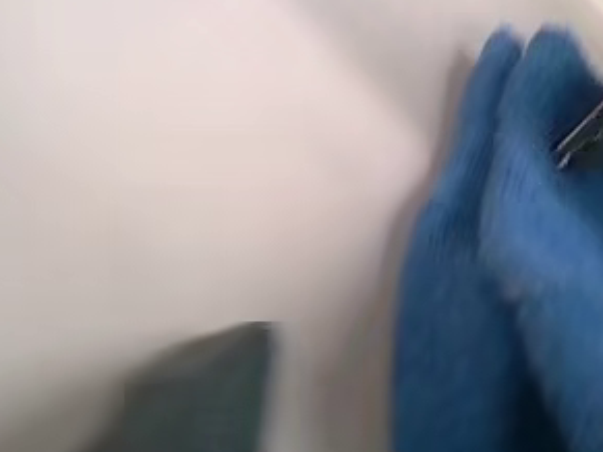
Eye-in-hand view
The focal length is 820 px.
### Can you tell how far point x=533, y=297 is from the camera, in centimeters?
I'd say 12.1 centimeters.

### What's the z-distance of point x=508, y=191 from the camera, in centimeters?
14.8 centimeters or so.

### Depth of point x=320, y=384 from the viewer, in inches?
The camera is 4.3 inches from point x=320, y=384.

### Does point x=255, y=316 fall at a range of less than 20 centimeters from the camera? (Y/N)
Y

